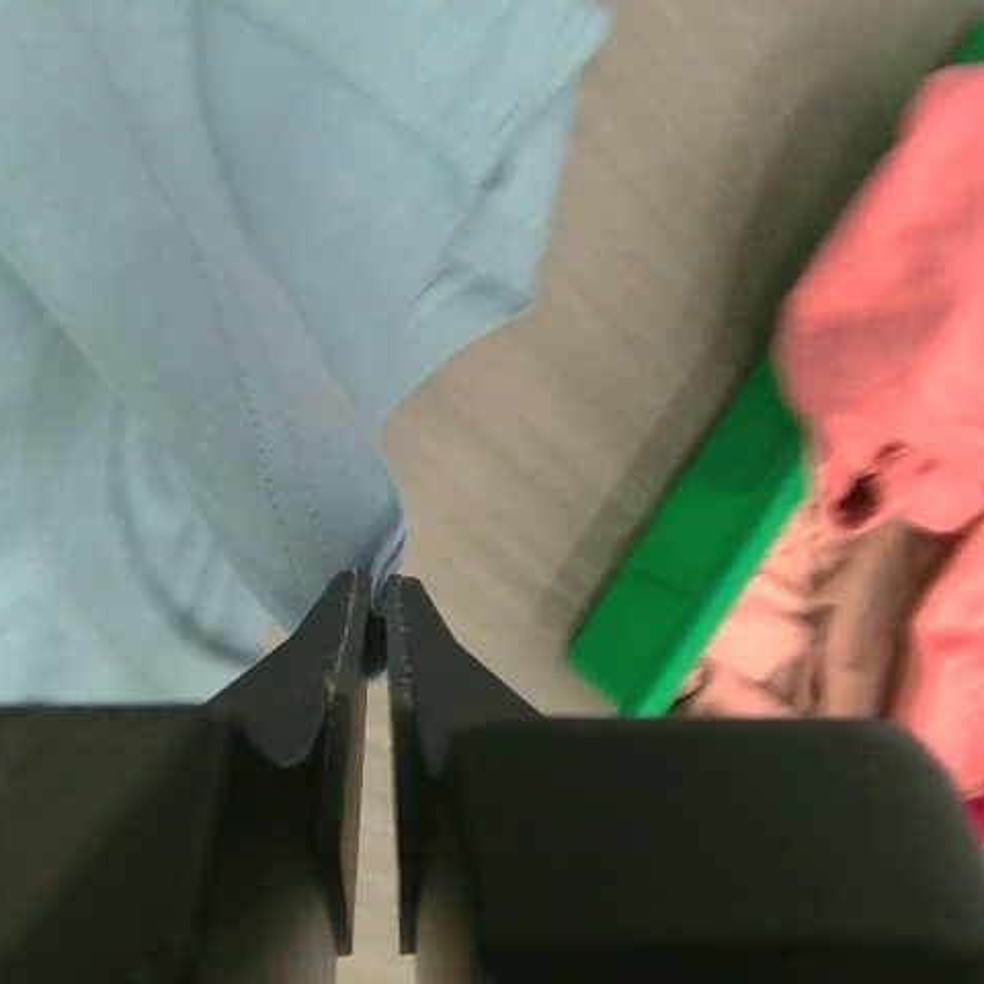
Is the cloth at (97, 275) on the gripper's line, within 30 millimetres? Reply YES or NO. NO
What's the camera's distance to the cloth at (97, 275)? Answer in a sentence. It's 197 millimetres away.
